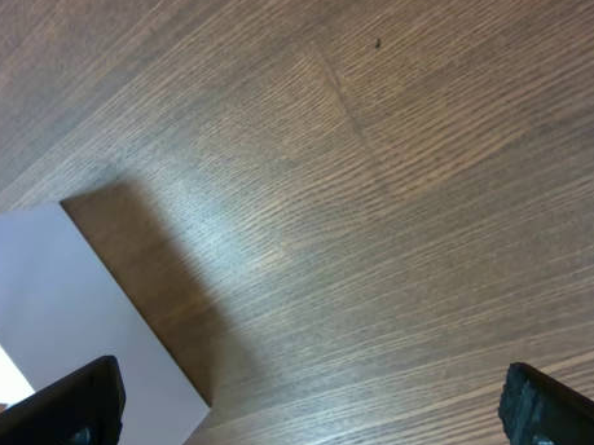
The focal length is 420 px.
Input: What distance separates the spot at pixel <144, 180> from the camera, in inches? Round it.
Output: 11
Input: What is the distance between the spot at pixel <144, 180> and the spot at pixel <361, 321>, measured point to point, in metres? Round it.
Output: 0.17
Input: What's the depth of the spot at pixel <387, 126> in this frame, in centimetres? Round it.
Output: 23
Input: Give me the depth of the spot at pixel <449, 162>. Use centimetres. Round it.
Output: 22
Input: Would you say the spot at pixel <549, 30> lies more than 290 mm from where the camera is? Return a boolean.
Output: False
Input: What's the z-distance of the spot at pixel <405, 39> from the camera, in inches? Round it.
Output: 8
